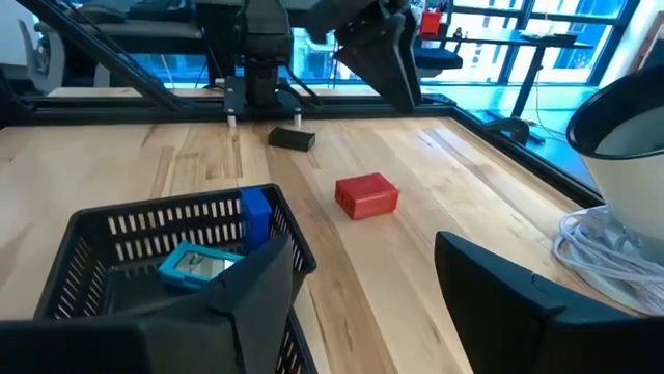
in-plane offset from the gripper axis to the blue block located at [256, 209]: Left by 7.2 cm, down by 4.8 cm
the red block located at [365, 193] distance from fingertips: 24.6 cm
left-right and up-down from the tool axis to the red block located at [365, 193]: Right by 1.7 cm, down by 7.5 cm
